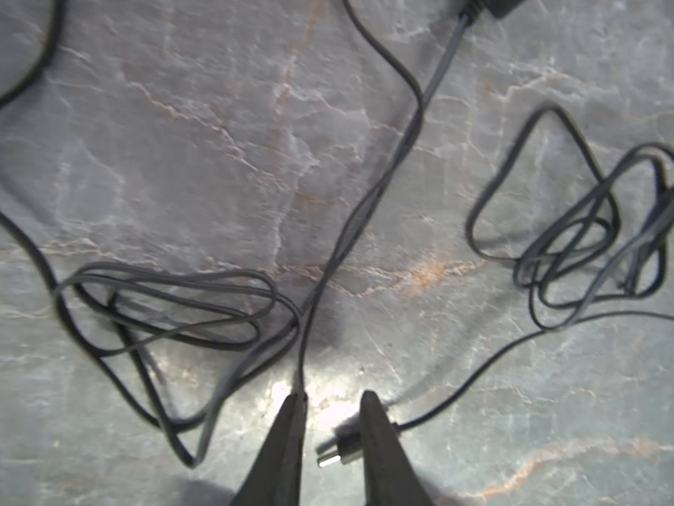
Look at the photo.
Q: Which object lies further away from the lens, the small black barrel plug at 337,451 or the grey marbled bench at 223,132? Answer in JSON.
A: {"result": "small black barrel plug"}
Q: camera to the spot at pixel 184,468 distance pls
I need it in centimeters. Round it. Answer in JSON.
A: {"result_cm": 11}
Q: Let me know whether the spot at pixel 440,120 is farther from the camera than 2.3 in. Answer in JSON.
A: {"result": true}
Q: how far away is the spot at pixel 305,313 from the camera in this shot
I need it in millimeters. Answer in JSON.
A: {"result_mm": 111}
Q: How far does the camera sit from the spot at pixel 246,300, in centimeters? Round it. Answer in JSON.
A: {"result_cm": 11}
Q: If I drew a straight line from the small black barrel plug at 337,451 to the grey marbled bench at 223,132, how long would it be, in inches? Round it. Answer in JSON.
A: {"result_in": 5}
